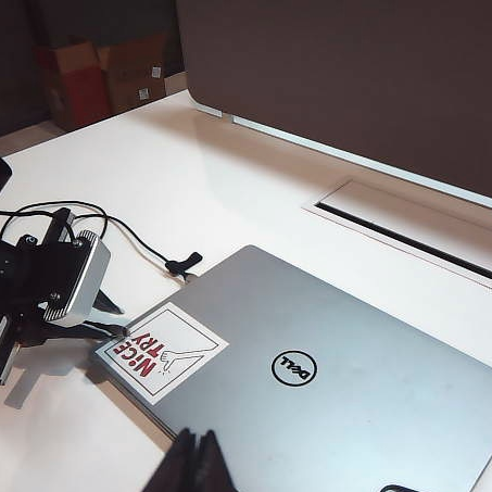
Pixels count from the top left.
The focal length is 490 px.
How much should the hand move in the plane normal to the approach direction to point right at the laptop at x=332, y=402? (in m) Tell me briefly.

Shift 0.076 m right and 0.235 m down.

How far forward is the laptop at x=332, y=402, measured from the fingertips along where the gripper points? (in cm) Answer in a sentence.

Projected onto the approach axis, the distance from the fingertips to the laptop at x=332, y=402 comes to 22.8 cm.

